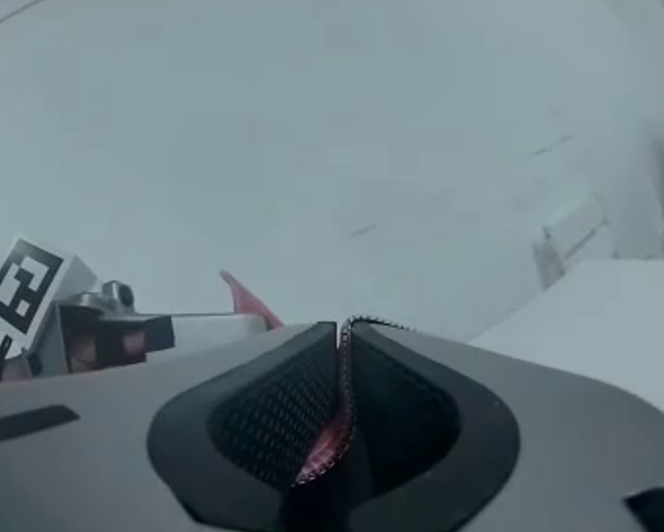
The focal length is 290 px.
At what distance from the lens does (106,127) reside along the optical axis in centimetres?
58.8

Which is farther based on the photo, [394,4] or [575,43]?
[575,43]

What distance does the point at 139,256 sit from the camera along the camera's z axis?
0.63 metres

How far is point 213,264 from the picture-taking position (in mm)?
663

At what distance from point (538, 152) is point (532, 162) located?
0.06m

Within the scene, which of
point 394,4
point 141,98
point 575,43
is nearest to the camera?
point 141,98

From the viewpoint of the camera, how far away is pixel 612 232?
904 mm

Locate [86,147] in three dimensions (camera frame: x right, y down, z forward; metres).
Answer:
(-0.628, -0.252, 0.583)

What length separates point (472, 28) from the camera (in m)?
0.76

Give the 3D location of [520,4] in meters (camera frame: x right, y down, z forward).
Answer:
(0.859, -1.105, 0.803)

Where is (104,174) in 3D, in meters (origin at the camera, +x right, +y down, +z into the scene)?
(-0.561, -0.186, 0.599)

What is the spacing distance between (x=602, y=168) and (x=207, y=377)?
1471mm

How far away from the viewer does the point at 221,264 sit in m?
0.67

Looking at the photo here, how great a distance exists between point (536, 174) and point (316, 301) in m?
0.82

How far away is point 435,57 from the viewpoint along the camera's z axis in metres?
0.74

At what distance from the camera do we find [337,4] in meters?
0.67

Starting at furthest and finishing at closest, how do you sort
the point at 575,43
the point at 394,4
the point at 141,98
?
the point at 575,43 > the point at 394,4 > the point at 141,98

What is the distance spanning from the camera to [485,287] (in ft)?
2.60

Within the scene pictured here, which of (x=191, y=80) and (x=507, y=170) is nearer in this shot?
(x=191, y=80)

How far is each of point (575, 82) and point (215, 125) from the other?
4.774 feet

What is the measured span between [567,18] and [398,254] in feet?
5.14

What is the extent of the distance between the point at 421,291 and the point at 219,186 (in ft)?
1.85
